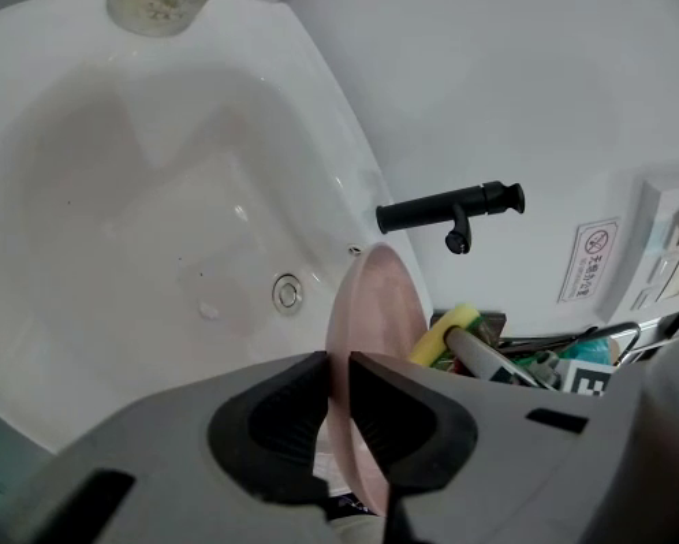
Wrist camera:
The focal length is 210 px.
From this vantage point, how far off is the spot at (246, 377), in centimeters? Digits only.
7.7
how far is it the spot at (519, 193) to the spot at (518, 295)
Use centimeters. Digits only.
43.1
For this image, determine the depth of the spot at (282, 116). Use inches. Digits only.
6.9
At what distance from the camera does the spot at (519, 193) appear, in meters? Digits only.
0.154
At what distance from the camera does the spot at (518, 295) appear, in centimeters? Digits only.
44.1
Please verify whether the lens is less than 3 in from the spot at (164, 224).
No.
